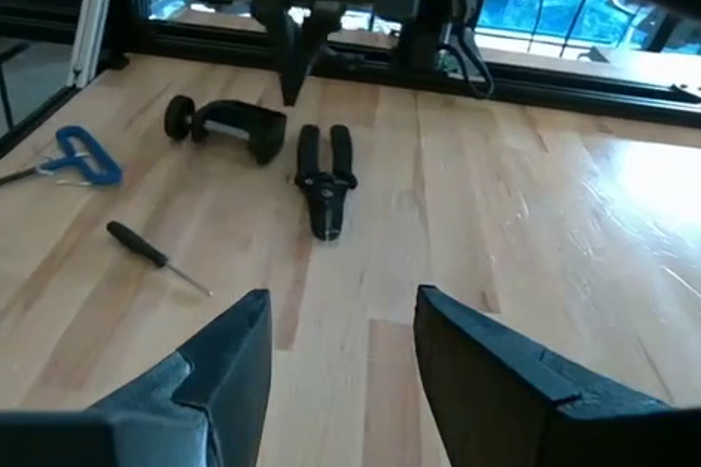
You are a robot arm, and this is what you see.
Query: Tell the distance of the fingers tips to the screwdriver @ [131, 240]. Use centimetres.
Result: 25.8
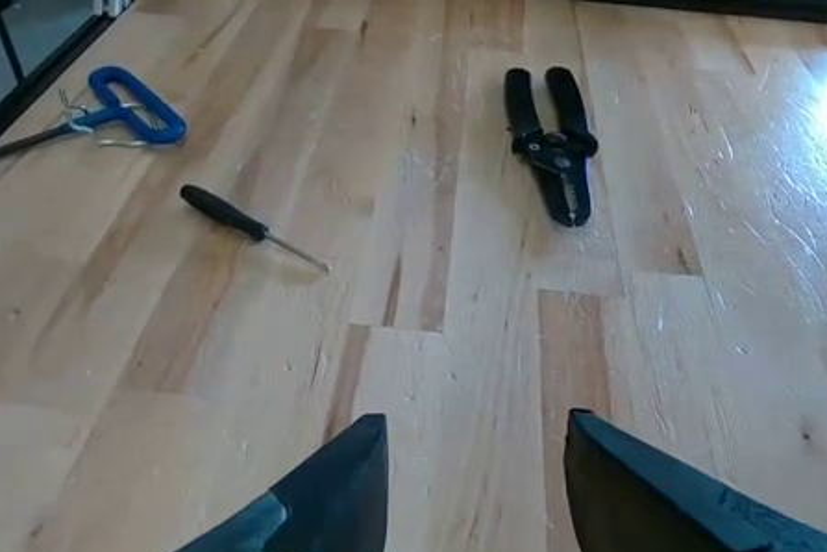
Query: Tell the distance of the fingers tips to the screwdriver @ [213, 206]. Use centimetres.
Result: 24.9
